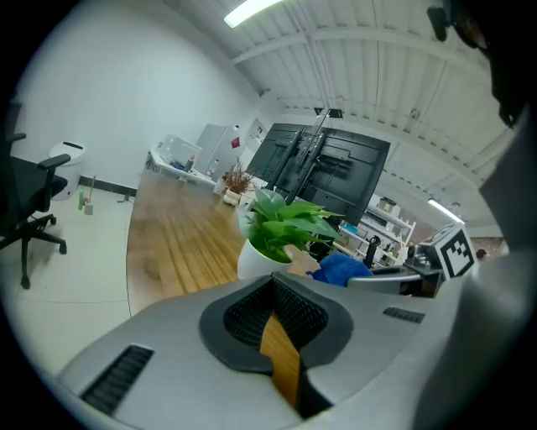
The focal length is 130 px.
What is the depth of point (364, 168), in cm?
70.1
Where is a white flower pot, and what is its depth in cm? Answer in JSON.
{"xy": [252, 264], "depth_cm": 19.3}
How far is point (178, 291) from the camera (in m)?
0.129
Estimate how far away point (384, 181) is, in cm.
259.9
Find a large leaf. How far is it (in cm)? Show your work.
Position in the image: (269, 201)
Endpoints: (256, 196), (278, 209)
Span in pixels = √((278 - 256)² + (209 - 196)²) = 26 px
Actual span ≈ 4.6 cm
Distance from the camera = focal length × actual span / span in pixels = 130 × 4.6 / 26 = 23.0 cm
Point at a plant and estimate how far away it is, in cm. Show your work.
Position in the image: (237, 181)
Endpoints: (230, 169), (247, 190)
Span in pixels = √((247 - 230)² + (190 - 169)²) = 27 px
Actual span ≈ 16.2 cm
Distance from the camera = focal length × actual span / span in pixels = 130 × 16.2 / 27 = 78.0 cm
